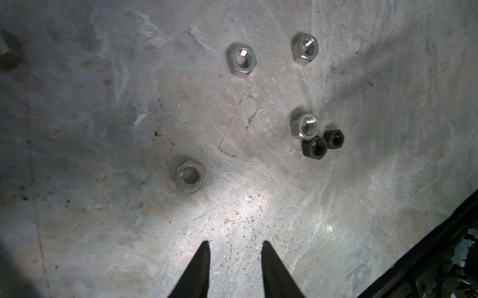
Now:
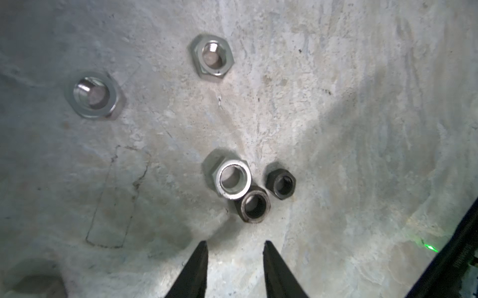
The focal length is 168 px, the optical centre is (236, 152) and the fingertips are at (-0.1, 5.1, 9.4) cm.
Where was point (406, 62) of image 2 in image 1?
[430, 72]
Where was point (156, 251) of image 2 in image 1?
[253, 165]
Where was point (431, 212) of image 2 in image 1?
[435, 191]
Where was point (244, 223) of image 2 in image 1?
[306, 161]
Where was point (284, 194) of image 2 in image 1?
[336, 145]
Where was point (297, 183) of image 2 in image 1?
[342, 143]
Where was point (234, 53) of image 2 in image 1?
[318, 47]
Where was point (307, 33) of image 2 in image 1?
[362, 41]
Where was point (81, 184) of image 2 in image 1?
[222, 112]
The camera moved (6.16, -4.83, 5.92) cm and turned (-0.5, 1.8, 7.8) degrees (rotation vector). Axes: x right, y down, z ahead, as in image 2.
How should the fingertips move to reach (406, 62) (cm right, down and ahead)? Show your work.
In image 1: (430, 72)
Lens distortion: small, but non-square pixels can throw off triangulation
Depth ≈ 15.7 cm
Right of the camera ≈ 16.0 cm
Down from the camera ≈ -7.9 cm
Offset = (right, down, depth) − fingertips = (16.0, -7.9, 15.7) − (-0.1, 5.1, 9.4) = (16.1, -13.0, 6.3) cm
Is that point where the fingertips would close? no
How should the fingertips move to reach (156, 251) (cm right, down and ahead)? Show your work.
In image 1: (253, 165)
Lens distortion: small
Corrected for the turn = (253, 165) rotated by (0.5, -1.8, -7.8) degrees = (249, 161)
Shift in x = 249 − 156 = 93 px
Pixels from centre = 249 − 236 = 13 px
Depth = (focal length × move right − pixels from centre × move ahead) ÷ shift = (168 × 6.16 − 13 × 5.92) ÷ 93 = (1034.88 − 76.96) ÷ 93 = 957.92 ÷ 93 = 10.3 cm
Right of the camera ≈ -4.8 cm
Down from the camera ≈ 5.8 cm
Offset = (right, down, depth) − fingertips = (-4.8, 5.8, 10.3) − (-0.1, 5.1, 9.4) = (-4.7, 0.7, 0.9) cm
Is that point where the fingertips would close? maybe
